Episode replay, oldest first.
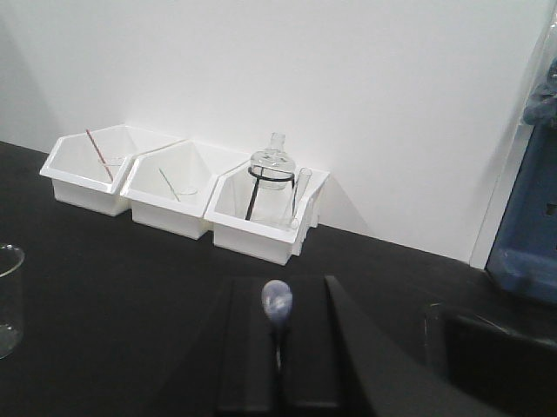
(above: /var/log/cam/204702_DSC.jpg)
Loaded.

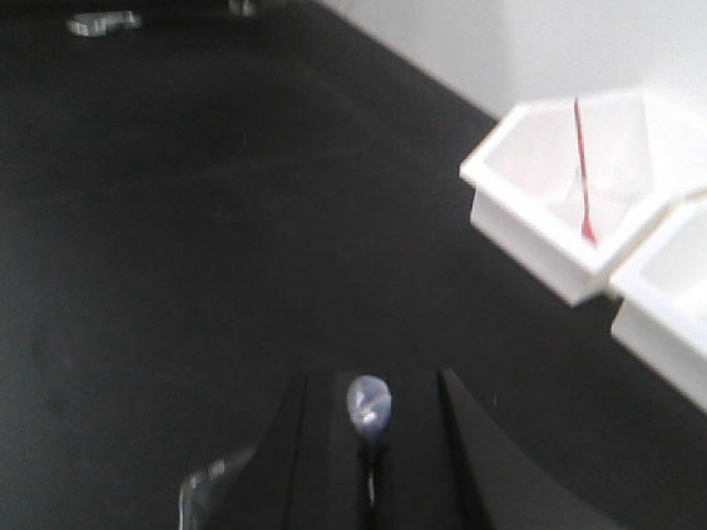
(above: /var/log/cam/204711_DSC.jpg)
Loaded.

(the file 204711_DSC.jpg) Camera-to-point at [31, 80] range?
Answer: 0.679m
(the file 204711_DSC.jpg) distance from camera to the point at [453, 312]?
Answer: 0.517m
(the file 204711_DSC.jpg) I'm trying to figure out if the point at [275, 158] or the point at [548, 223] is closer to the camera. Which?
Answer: the point at [548, 223]
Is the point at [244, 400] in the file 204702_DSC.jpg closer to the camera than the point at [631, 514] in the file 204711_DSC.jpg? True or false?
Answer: true
